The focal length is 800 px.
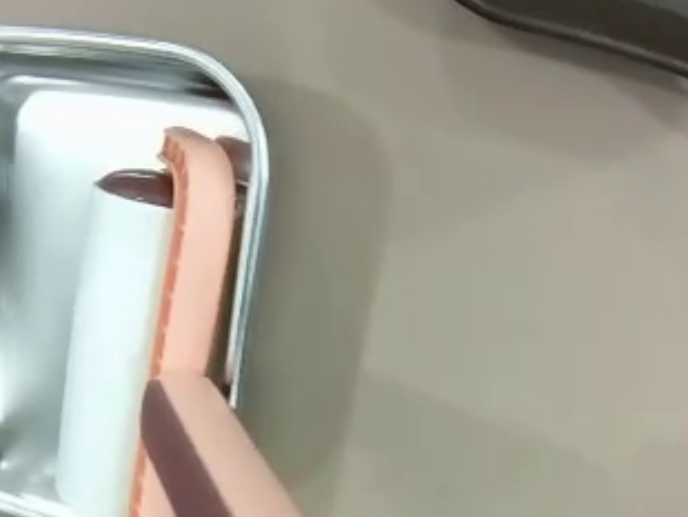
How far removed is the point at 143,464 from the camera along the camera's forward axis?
208mm

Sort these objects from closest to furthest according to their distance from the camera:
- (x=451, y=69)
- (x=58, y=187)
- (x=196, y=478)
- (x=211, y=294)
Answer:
(x=196, y=478) < (x=211, y=294) < (x=451, y=69) < (x=58, y=187)

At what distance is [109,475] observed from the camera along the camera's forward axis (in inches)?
8.75

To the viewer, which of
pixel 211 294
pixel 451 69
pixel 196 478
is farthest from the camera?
pixel 451 69

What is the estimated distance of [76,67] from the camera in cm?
24.1

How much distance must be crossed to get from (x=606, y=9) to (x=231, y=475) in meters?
0.16

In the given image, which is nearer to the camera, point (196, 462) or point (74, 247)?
point (196, 462)

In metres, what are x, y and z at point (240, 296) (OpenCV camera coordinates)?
(-0.025, 0.009, 0.196)

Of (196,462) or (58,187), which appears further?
(58,187)

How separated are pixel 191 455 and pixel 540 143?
0.458 ft

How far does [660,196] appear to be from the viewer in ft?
0.77

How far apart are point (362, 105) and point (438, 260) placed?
5.3 cm

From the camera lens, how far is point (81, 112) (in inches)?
9.90

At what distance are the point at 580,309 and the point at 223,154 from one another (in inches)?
4.73

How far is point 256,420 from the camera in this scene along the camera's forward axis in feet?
0.86

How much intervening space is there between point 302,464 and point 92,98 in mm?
141

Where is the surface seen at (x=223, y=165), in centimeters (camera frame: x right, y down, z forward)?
(-3.0, -2.3, 19.6)

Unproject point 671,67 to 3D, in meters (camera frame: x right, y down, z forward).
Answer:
(0.088, -0.053, 0.201)

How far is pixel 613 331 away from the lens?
9.58 inches

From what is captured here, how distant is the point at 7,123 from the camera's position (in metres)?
0.25

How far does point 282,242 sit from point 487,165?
68 mm

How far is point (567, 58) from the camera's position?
0.23 meters
